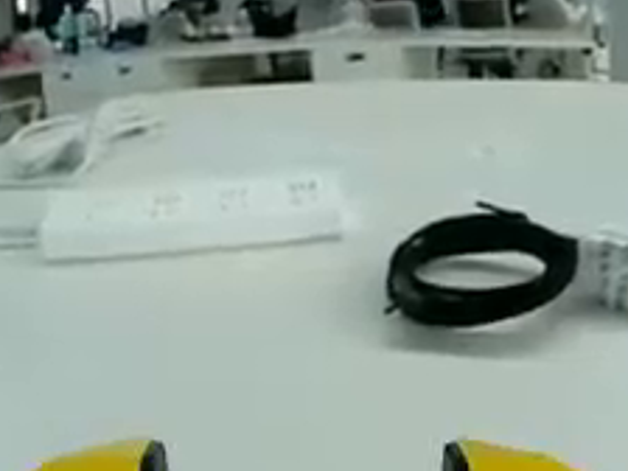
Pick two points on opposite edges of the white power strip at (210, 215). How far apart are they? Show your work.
Physical size ~ 20.2 cm
Edges: (41, 227), (343, 206)
Size in the image = sqrt((343 - 41)**2 + (227 - 206)**2) = 303 px
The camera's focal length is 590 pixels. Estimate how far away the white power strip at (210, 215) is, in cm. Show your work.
Depth = focal length * physical size / size in the image = 590 * 20.2 / 303 = 39.3 cm
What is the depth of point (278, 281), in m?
0.325
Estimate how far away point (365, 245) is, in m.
0.364
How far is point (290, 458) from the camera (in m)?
0.186
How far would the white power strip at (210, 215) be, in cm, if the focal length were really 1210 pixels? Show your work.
Depth = focal length * physical size / size in the image = 1210 * 20.2 / 303 = 80.7 cm
